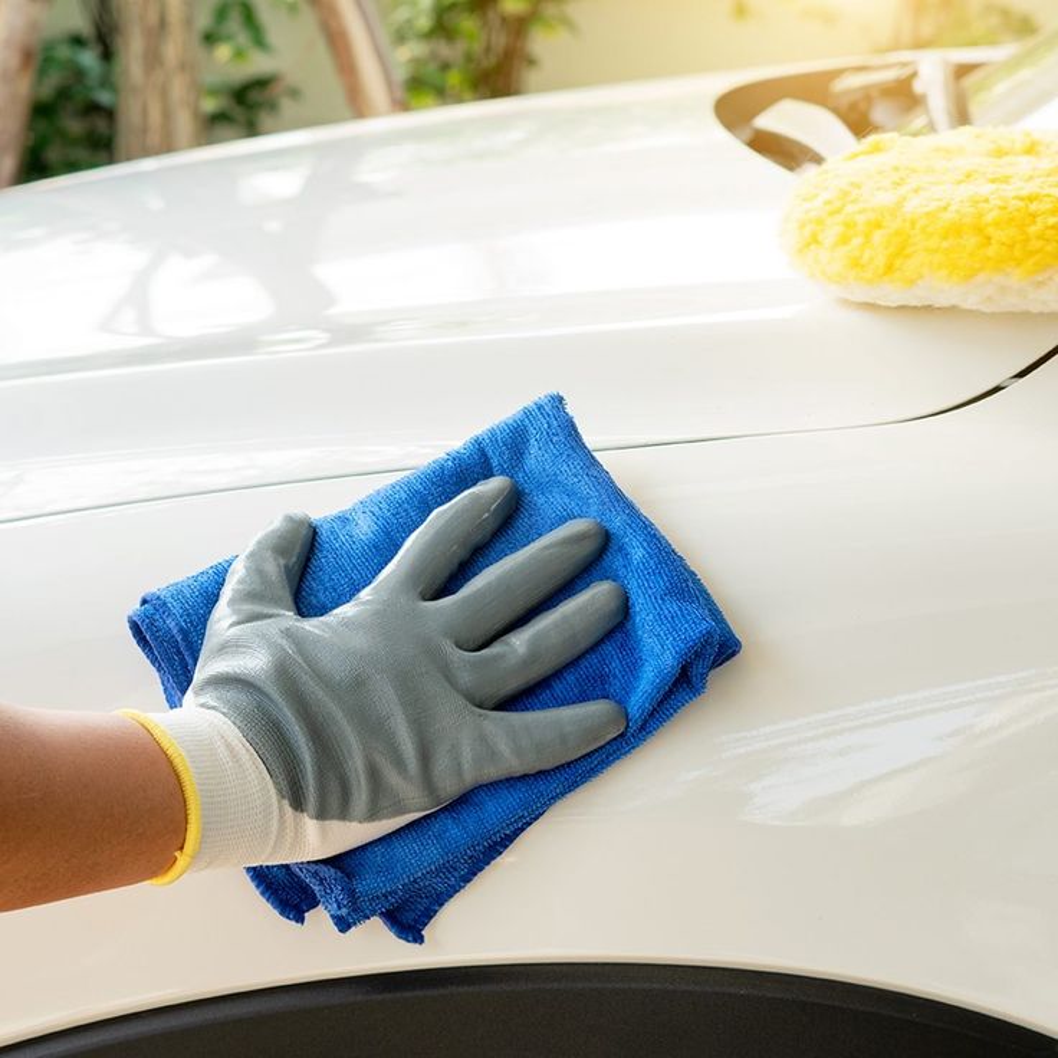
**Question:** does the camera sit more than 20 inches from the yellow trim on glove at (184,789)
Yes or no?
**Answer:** Yes

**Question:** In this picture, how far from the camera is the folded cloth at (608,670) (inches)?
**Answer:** ~40.3 inches

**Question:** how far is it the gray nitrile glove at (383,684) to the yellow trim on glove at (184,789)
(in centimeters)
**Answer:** ~10.2 centimeters

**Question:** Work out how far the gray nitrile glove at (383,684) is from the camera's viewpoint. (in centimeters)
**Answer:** ~100.4 centimeters

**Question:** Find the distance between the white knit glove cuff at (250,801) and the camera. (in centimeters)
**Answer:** ~97.6 centimeters

